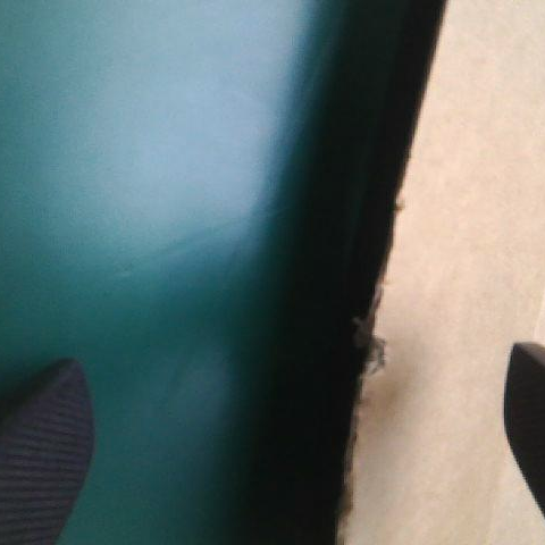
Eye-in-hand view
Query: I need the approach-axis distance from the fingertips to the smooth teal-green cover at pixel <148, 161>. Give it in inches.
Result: 1.1 in
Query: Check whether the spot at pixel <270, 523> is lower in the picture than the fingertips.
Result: yes
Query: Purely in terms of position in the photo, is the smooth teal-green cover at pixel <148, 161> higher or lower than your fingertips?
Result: higher
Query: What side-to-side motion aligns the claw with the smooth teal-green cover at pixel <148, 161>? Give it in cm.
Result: 3.4 cm to the left
